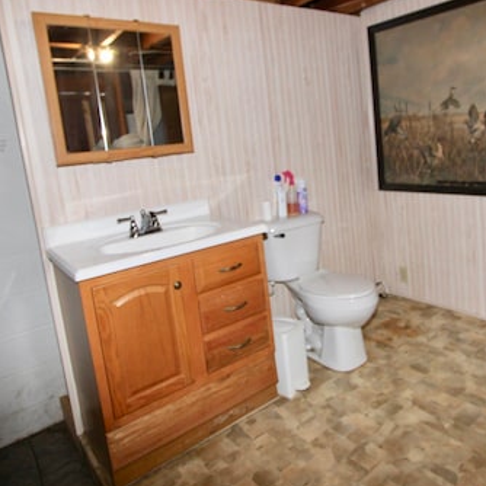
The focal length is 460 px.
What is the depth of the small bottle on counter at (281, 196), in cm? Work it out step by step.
Edge pixels: (280, 173), (281, 218)
Actual span ≈ 25.9 cm
Span in pixels = √((281 − 280)² + (218 − 173)²) = 45 px
Distance from the camera = focal length × actual span / span in pixels = 460 × 25.9 / 45 = 264.8 cm
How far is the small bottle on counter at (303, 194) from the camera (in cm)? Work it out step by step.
Edge pixels: (301, 179), (304, 214)
Actual span ≈ 20.8 cm
Span in pixels = √((304 − 301)² + (214 − 179)²) = 35 px
Distance from the camera = focal length × actual span / span in pixels = 460 × 20.8 / 35 = 273.4 cm
